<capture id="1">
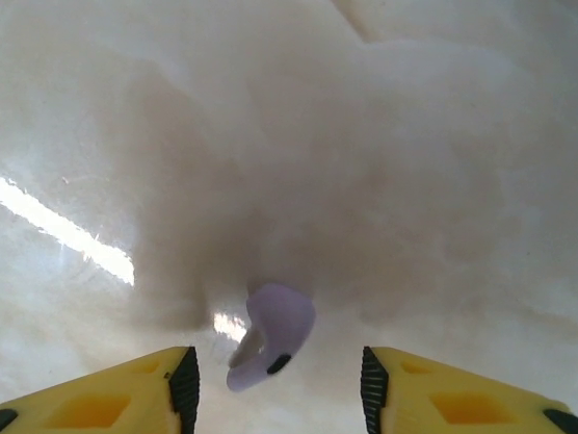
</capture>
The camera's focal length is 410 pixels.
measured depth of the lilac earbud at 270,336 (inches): 4.2
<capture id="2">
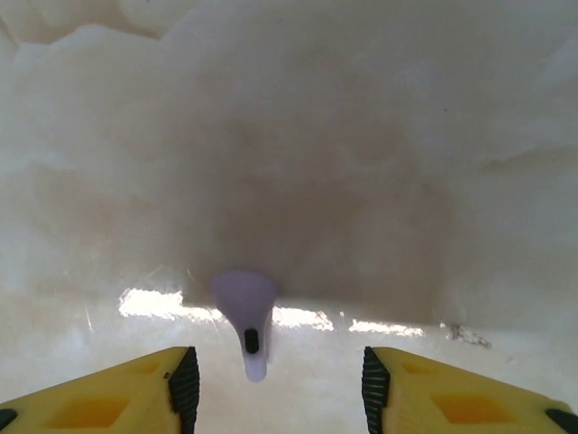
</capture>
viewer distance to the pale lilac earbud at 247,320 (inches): 4.2
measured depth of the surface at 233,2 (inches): 3.4
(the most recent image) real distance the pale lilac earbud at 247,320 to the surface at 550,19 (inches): 3.8
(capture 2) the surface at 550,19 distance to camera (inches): 3.3
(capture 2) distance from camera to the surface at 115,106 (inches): 3.8
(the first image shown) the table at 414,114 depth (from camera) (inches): 3.6
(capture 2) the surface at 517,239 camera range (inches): 3.9
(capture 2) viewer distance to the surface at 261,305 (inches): 4.2
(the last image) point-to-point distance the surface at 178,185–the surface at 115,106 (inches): 0.9
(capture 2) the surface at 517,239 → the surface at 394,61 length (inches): 2.0
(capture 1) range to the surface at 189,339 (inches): 4.1
